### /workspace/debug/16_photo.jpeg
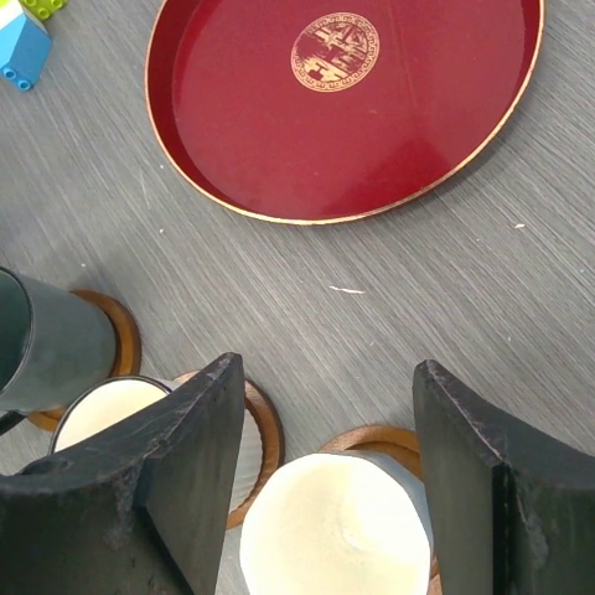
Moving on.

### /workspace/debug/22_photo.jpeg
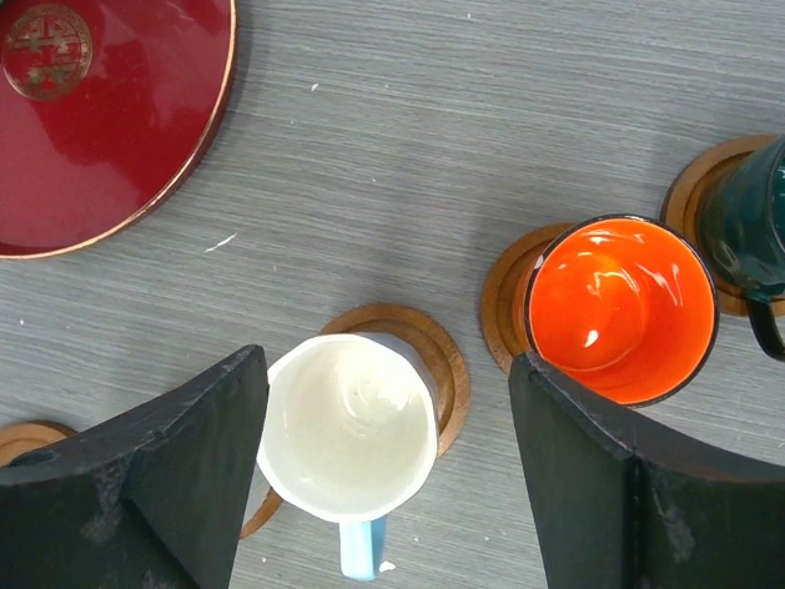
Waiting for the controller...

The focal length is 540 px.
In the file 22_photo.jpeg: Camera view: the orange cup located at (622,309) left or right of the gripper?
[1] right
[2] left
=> 1
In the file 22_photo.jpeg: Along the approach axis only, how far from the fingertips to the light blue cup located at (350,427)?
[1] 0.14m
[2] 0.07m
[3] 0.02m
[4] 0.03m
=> 4
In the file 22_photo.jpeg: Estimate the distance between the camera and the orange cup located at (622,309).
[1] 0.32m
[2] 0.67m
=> 1
